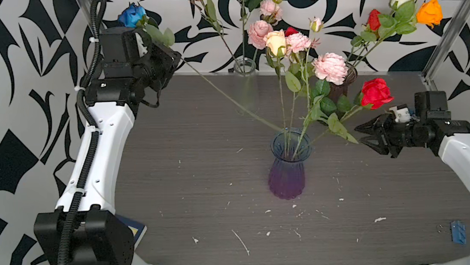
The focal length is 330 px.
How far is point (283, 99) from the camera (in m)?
0.762
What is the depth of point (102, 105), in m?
0.524
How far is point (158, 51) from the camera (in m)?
0.689
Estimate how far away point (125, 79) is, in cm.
55.6
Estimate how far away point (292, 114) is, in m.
0.799
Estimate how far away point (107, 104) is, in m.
0.524
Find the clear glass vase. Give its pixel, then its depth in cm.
(246, 83), 104.7 cm
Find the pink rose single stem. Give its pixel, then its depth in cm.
(207, 7), 88.6 cm
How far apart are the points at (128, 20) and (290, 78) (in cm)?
40.4
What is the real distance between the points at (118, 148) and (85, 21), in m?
0.743
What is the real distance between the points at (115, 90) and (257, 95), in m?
0.601
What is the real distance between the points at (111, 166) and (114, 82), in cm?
14.7
